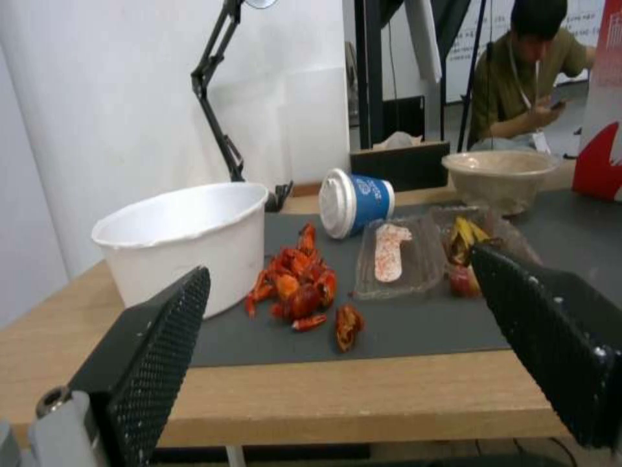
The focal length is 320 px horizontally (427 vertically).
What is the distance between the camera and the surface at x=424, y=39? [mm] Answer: 1214 millimeters
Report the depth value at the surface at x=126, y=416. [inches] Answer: 2.9 inches
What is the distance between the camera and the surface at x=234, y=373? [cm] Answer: 29.9 centimeters
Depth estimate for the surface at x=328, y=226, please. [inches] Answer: 20.6 inches
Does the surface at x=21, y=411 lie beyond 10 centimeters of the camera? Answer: Yes
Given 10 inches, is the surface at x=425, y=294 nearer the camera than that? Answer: No
